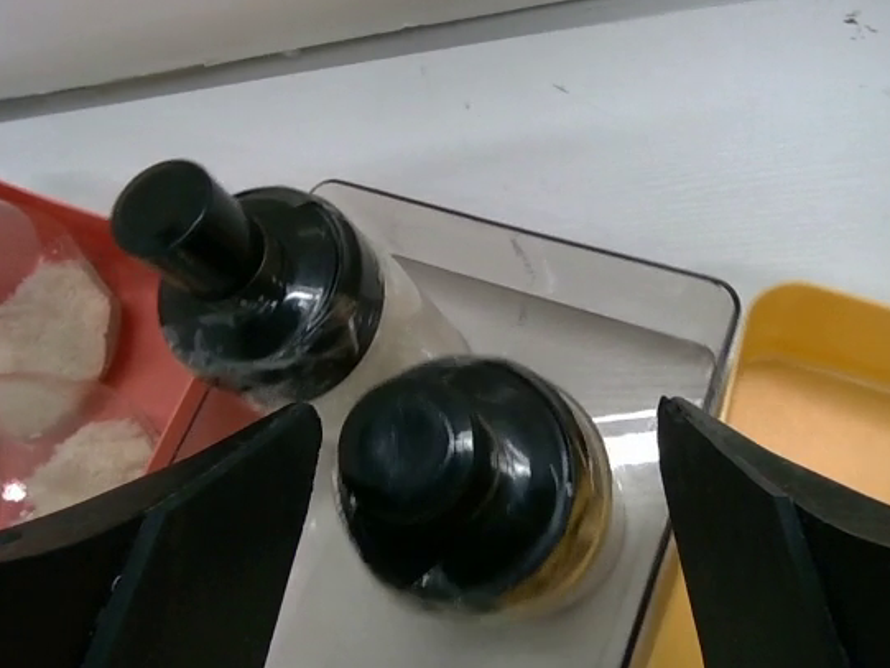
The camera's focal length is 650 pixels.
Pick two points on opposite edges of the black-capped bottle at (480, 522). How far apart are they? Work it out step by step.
True size ≈ 5.4 cm
Edge pixels: (480, 359), (480, 612)
Apparent size = 612 − 359 = 253 px
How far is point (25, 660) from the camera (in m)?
0.061
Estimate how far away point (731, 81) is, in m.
0.287
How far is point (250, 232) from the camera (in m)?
0.150
